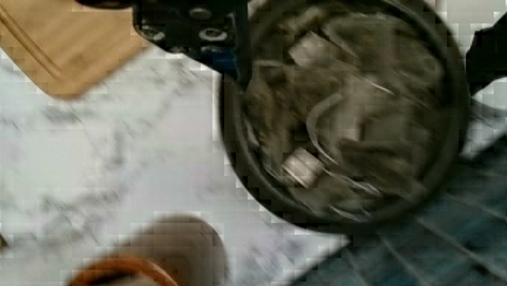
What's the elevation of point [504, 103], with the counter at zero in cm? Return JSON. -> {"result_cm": 8.3}
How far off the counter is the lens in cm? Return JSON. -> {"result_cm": 41.8}
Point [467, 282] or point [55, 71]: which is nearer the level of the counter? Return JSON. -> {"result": "point [55, 71]"}
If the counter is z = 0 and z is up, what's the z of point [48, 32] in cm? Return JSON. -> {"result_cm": 1.8}
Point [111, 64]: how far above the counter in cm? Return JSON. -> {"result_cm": 1.8}
